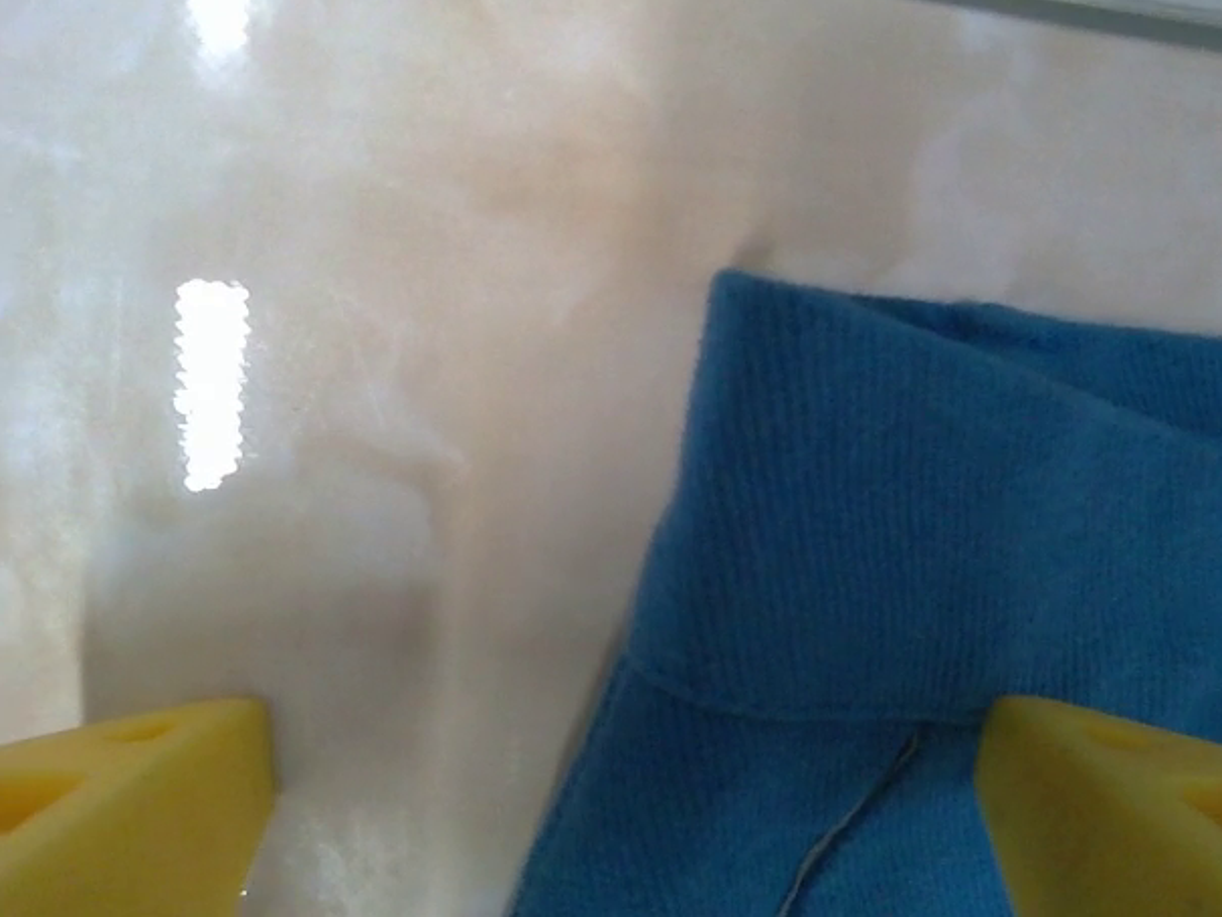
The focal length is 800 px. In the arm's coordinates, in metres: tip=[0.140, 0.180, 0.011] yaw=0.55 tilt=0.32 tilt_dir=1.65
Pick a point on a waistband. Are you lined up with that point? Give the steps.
Waistband: pixel (877, 534)
Where the gripper would land: (627, 729)
Offset right in the picture ~ 0.028 m
Offset up in the picture ~ 0.024 m
Picture right, in the arm's axes = (cos(yaw), sin(yaw)) = (cos(0.55), sin(0.55)) = (0.853, 0.523)
Picture up, in the arm's axes = (-sin(yaw), cos(yaw)) = (-0.523, 0.853)
Move = offset right * picture right + offset up * picture up = 0.028 * (0.853, 0.523) + 0.024 * (-0.523, 0.853) = (0.011, 0.035) m
New position = tip + move = (0.140, 0.180) + (0.011, 0.035) = (0.151, 0.215) m
Length of the move = sqrt(0.011**2 + 0.035**2) = 0.037 m
Lined up (within 0.02 m)? 0.037 >= 0.02, so no
